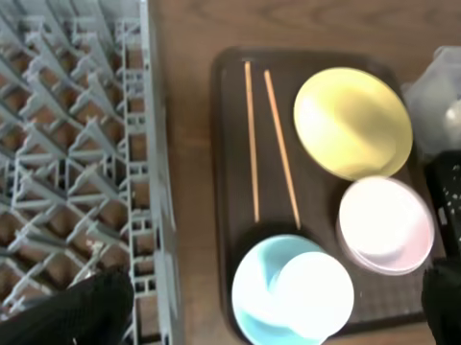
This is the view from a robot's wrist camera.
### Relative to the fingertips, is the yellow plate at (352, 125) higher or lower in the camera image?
higher

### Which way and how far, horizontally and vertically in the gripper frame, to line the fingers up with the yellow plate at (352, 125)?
0.118 m right; 0.070 m down

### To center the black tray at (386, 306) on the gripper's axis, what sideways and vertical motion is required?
0.142 m right; 0.253 m down

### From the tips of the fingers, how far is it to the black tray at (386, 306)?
about 0.358 m

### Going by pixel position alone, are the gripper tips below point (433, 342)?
no

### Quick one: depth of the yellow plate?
about 0.471 m

